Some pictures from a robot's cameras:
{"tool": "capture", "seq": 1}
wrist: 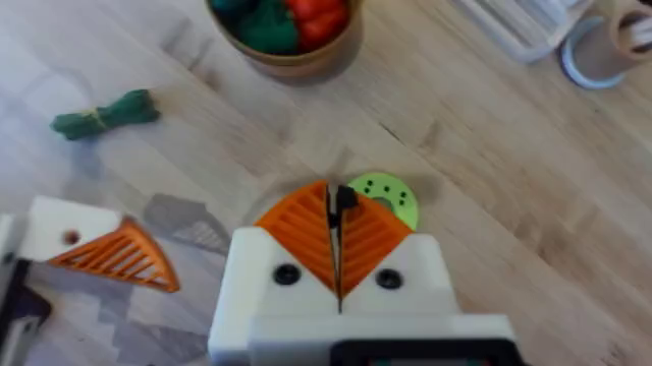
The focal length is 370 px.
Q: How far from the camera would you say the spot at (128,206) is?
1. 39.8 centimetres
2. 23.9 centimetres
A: 1
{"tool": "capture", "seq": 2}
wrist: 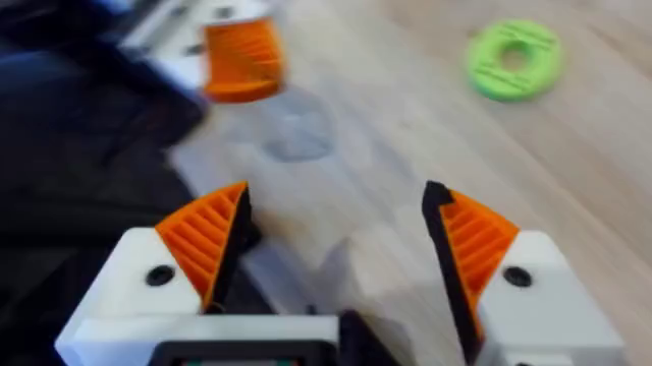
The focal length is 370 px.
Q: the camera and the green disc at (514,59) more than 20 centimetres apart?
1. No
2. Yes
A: 2
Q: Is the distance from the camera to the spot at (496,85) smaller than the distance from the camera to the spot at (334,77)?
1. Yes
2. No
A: 1
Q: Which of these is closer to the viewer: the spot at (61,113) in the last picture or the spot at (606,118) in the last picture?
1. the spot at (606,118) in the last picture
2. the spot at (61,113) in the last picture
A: 1
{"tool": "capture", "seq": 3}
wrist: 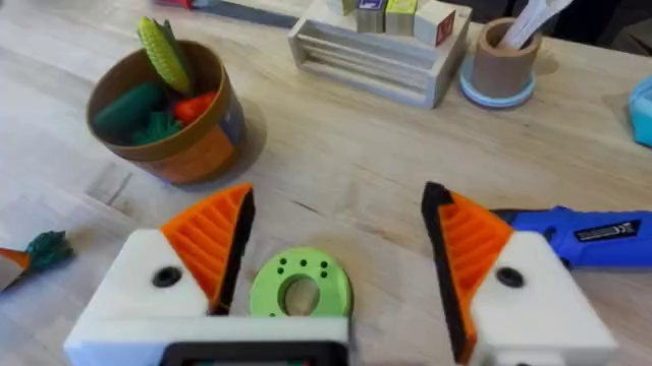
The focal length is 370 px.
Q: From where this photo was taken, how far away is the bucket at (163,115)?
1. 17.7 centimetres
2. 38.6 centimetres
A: 2
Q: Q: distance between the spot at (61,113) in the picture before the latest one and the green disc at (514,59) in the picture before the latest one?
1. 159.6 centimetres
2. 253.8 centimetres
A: 1
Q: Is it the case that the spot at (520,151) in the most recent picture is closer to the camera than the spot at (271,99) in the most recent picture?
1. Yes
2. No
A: 1
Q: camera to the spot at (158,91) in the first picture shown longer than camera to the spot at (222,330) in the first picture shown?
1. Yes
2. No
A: 1
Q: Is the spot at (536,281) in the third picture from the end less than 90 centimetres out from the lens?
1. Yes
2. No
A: 1
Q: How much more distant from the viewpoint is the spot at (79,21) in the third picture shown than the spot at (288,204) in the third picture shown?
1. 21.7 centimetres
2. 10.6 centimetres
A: 1
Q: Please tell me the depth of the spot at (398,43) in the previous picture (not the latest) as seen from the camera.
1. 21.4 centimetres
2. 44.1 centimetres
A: 2
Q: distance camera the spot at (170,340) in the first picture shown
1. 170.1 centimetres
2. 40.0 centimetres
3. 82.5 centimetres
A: 2
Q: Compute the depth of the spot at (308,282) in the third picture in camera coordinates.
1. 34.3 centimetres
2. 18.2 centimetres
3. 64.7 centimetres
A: 1
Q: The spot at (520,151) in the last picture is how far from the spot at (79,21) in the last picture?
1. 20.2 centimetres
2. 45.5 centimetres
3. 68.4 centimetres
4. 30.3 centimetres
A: 3
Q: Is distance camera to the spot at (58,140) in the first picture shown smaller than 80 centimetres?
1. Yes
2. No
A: 1
